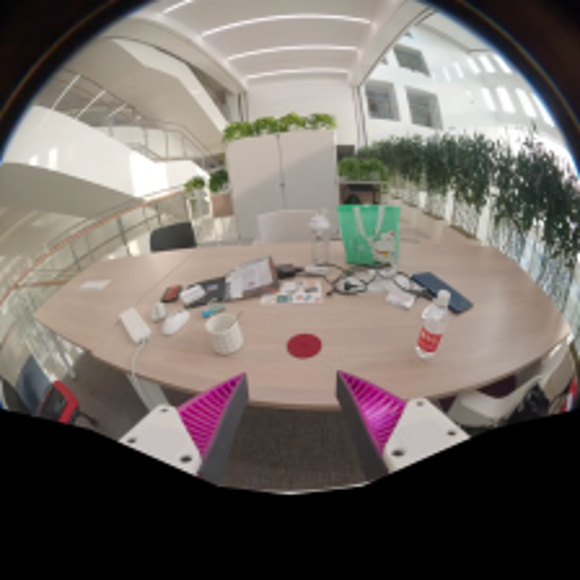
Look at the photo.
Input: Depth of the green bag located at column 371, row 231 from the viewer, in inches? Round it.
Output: 33
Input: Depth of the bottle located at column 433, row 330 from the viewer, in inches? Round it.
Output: 17
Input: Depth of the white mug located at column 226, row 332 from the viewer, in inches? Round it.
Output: 20
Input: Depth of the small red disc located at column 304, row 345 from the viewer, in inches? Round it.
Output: 22
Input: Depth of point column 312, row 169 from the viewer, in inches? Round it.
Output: 109
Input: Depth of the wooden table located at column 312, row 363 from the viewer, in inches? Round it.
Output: 20
